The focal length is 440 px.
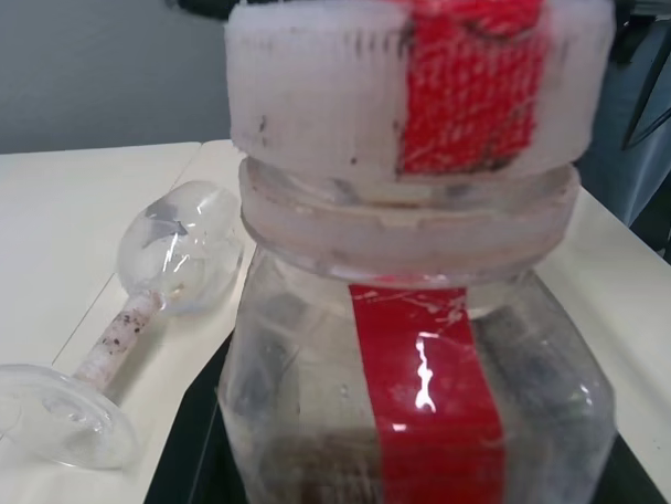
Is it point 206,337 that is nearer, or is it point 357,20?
point 357,20

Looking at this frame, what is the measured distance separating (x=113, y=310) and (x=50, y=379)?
4.26 inches

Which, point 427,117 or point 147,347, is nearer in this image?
point 427,117

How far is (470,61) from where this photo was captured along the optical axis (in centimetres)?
7.9

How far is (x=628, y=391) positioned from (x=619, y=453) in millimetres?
198

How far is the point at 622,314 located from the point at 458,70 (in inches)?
10.02

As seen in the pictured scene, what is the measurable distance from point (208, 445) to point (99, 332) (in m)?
0.26

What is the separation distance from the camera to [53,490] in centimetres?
19.7

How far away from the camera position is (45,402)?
211 mm

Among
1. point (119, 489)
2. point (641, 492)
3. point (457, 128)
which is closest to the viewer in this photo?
point (641, 492)

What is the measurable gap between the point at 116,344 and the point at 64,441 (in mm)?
54

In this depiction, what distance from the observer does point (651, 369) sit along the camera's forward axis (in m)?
0.23

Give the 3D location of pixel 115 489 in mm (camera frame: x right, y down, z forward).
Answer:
(-100, 108, 195)

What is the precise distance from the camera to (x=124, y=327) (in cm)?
25.5

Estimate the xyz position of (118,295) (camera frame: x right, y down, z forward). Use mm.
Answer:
(-157, 32, 315)

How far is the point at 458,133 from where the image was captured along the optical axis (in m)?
0.09

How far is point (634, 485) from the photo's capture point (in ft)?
0.20

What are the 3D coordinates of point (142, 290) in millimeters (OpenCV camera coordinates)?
(-129, 26, 291)

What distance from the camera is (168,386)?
242 millimetres

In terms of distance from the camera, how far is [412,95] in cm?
7.9

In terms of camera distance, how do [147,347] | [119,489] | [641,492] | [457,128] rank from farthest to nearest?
[147,347] > [119,489] > [457,128] > [641,492]

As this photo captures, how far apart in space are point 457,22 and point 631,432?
216 mm

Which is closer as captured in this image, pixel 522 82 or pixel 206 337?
pixel 522 82
